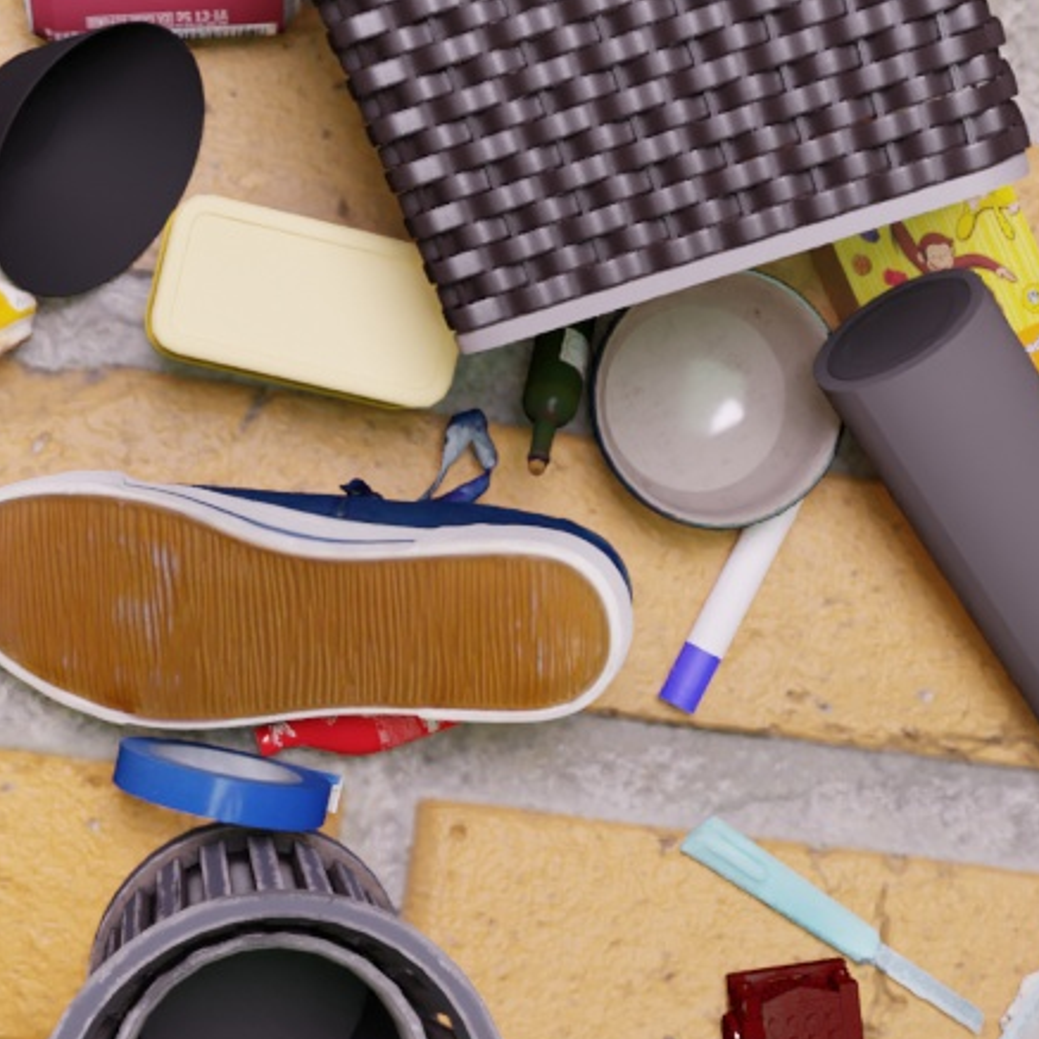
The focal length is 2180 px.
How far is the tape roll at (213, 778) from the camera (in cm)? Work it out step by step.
Opposite edges: (116, 759), (336, 810)
True size across the line of sight ~ 9.5 cm
Size in pixels = sqrt((336 - 116)**2 + (810 - 759)**2) = 226 px
Distance = focal length * true size / size in pixels = 2180 * 9.5 / 226 = 91.6 cm
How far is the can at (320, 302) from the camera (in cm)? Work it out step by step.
Opposite edges: (152, 279), (460, 349)
True size across the line of sight ~ 13.3 cm
Size in pixels = sqrt((460 - 152)**2 + (349 - 279)**2) = 316 px
Distance = focal length * true size / size in pixels = 2180 * 13.3 / 316 = 91.8 cm
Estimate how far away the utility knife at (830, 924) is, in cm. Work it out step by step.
Opposite edges: (692, 828), (983, 1024)
True size across the line of sight ~ 16.1 cm
Size in pixels = sqrt((983 - 692)**2 + (1024 - 828)**2) = 351 px
Distance = focal length * true size / size in pixels = 2180 * 16.1 / 351 = 100.0 cm
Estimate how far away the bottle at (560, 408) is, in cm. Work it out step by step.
Opposite edges: (566, 326), (540, 475)
True size across the line of sight ~ 6.6 cm
Size in pixels = sqrt((566 - 540)**2 + (475 - 326)**2) = 151 px
Distance = focal length * true size / size in pixels = 2180 * 6.6 / 151 = 95.3 cm
